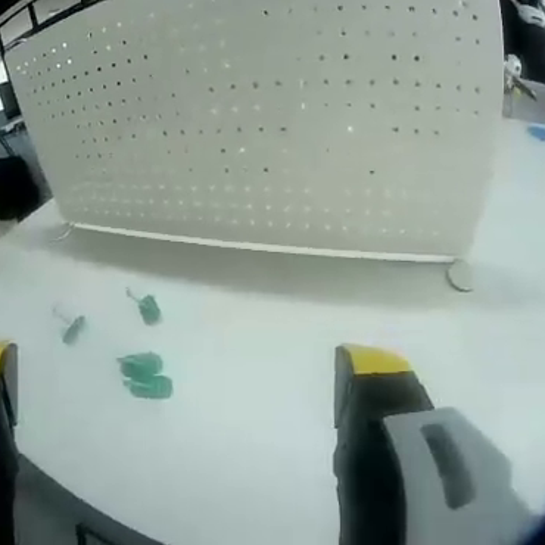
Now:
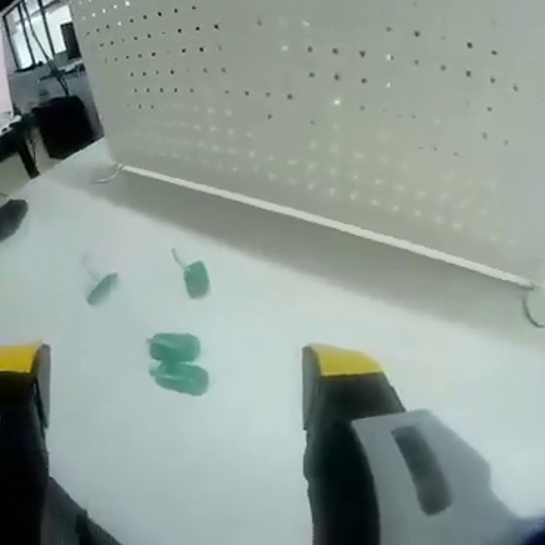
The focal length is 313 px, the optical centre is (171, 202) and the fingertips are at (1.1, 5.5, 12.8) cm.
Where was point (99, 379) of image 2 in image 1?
[83, 399]
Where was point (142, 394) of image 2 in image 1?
[120, 404]
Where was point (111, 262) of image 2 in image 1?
[77, 308]
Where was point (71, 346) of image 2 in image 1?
[55, 378]
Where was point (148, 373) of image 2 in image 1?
[121, 385]
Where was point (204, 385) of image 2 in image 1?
[169, 390]
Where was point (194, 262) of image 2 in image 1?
[146, 296]
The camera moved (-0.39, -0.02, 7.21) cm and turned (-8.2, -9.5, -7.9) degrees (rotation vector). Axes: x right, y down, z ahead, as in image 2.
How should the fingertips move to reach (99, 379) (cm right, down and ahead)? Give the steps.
In image 1: (83, 399)
Lens distortion: too large to triangulate
Depth by eye ~ 24.0 cm
Right of the camera ~ -6.4 cm
Down from the camera ~ 15.7 cm
Offset = (right, down, depth) - fingertips = (-6.4, 15.7, 24.0) - (1.1, 5.5, 12.8) = (-7.5, 10.2, 11.2) cm
Between the fingers? no
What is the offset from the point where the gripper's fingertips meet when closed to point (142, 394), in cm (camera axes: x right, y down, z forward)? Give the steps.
In image 1: (120, 404)
Lens distortion: too large to triangulate
Depth by eye ~ 22.3 cm
Right of the camera ~ -2.4 cm
Down from the camera ~ 15.9 cm
Offset = (right, down, depth) - fingertips = (-2.4, 15.9, 22.3) - (1.1, 5.5, 12.8) = (-3.5, 10.4, 9.5) cm
Between the fingers? no
